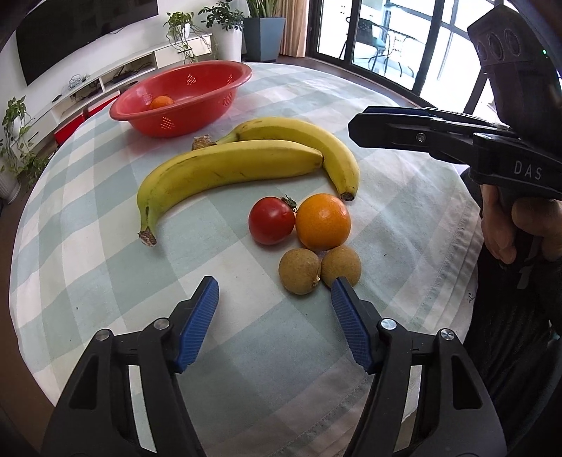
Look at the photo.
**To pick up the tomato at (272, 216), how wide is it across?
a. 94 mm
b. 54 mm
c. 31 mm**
c

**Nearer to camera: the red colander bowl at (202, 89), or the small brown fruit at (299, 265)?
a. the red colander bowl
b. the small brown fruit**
b

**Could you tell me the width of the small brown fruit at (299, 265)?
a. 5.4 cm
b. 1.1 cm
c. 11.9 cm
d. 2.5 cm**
d

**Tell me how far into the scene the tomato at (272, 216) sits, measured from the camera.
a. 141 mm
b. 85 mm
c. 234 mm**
a

